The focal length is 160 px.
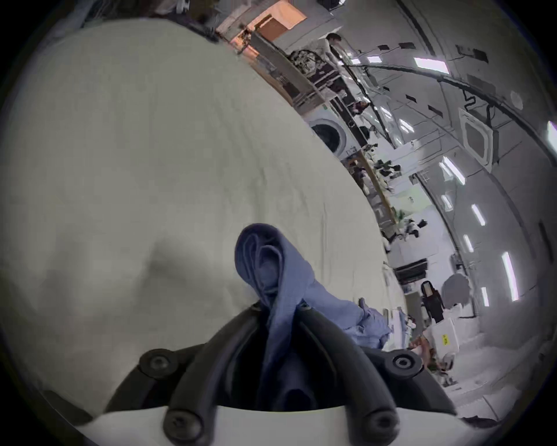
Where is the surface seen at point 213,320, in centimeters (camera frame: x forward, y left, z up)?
(15.3, 7.2, -10.7)

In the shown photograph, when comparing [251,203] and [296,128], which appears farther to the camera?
[296,128]

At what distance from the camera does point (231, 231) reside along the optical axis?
21.2cm

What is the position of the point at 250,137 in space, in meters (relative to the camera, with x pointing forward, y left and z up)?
(0.321, 0.060, 0.184)

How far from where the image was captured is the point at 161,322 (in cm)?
11.2

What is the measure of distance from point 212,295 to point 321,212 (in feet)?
1.201

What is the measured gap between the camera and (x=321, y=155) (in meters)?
0.724

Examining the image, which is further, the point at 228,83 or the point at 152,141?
the point at 228,83

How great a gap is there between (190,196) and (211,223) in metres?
0.042

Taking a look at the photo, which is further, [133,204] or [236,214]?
[236,214]

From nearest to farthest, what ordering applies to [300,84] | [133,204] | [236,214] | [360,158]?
[133,204] < [236,214] < [300,84] < [360,158]

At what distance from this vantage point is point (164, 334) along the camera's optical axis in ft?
0.358

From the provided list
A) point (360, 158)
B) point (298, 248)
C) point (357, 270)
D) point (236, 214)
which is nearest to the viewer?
point (236, 214)

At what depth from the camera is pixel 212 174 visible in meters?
0.215

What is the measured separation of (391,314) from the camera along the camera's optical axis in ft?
2.365

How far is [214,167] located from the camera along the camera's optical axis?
222 millimetres

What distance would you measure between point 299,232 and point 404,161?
750.5cm

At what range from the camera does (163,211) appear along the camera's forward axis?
15.0 cm

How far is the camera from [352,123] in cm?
122.6

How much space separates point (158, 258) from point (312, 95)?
1.670 metres

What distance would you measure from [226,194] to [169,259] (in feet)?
0.393

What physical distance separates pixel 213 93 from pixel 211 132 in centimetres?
14.1

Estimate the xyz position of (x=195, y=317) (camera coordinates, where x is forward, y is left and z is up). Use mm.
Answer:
(141, 87, -98)
